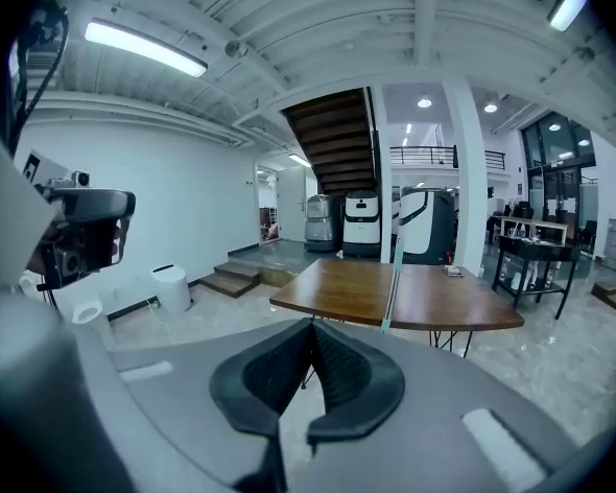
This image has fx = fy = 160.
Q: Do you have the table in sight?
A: Yes.
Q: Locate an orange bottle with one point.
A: There isn't an orange bottle in this view.
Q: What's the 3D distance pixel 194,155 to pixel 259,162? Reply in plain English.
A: The actual distance between pixel 194,155 and pixel 259,162 is close to 1.64 m.
